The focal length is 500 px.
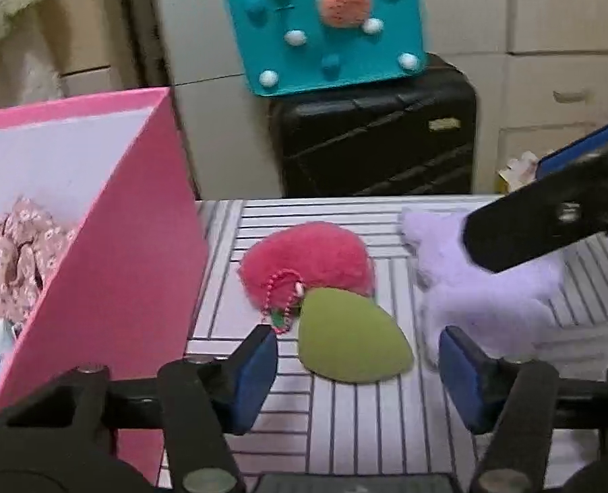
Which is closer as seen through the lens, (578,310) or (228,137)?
(578,310)

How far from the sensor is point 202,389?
0.098m

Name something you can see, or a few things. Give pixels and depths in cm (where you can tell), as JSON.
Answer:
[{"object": "striped counter", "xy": [348, 221]}, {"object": "floral scrunchie", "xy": [5, 248], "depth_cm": 24.4}, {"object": "lilac plush", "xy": [490, 299], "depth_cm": 21.2}, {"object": "pink pompom", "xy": [308, 262], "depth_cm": 23.8}, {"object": "pink box", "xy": [133, 242], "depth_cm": 19.4}, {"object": "green teardrop sponge", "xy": [352, 346], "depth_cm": 21.0}]

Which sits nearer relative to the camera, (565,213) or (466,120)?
(565,213)

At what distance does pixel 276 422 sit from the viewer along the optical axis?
0.703 feet

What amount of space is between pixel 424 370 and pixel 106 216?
0.154 metres

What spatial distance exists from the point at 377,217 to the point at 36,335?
0.234 metres

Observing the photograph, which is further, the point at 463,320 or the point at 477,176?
the point at 477,176

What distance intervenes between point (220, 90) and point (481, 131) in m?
0.577

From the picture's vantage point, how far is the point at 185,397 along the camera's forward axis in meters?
0.093

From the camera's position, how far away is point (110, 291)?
172 mm

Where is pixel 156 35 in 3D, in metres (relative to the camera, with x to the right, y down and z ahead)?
(-0.326, -0.447, 0.985)

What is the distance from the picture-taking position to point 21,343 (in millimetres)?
116

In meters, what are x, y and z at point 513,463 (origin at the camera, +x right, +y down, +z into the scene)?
(0.030, 0.032, 0.064)

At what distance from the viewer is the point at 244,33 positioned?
72.2 cm

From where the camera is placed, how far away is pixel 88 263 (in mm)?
157

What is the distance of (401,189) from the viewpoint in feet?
2.850

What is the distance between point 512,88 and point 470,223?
39.75 inches
